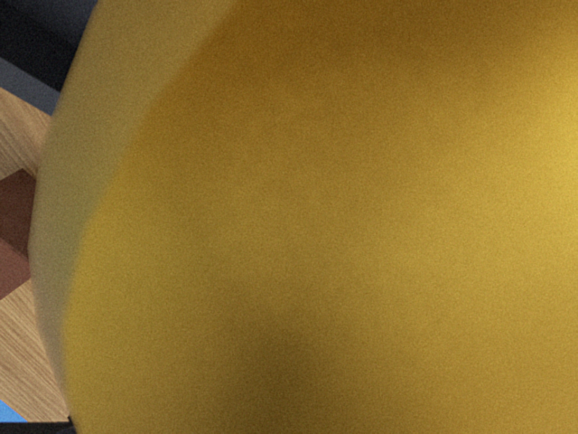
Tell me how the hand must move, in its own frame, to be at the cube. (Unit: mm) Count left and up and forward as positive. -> (84, 25, -3)
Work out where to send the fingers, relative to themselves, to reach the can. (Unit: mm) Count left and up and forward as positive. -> (-10, 80, -91)
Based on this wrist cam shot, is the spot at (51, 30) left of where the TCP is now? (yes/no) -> yes
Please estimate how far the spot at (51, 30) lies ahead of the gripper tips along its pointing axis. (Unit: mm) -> 17
